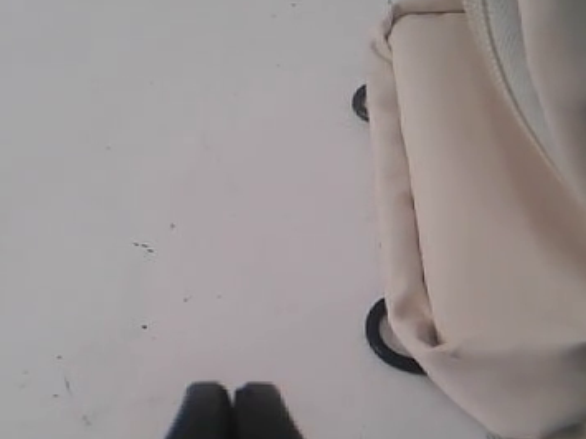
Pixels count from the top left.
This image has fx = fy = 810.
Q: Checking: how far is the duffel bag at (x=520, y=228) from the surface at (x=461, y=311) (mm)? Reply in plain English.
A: Somewhere around 36 millimetres.
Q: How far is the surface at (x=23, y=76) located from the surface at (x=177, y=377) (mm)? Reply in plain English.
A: 211 millimetres
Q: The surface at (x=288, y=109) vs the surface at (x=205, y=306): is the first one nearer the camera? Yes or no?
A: no
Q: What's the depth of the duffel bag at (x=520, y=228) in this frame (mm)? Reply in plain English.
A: Roughly 294 millimetres.
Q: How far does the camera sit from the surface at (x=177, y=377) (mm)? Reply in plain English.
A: The camera is 279 millimetres from the surface at (x=177, y=377).
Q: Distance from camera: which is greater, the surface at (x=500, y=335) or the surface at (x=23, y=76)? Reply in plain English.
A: Probably the surface at (x=23, y=76).
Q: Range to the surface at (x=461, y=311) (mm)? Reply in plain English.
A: It's roughly 299 millimetres from the lens.
